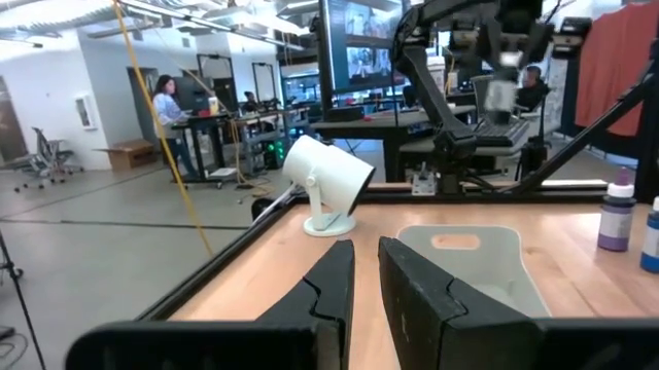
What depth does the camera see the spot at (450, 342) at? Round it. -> 6 centimetres
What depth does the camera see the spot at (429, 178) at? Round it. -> 83 centimetres
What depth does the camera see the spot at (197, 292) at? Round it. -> 48 centimetres
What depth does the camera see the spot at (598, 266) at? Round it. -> 45 centimetres
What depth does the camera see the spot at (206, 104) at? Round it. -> 385 centimetres
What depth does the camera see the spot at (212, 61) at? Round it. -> 470 centimetres
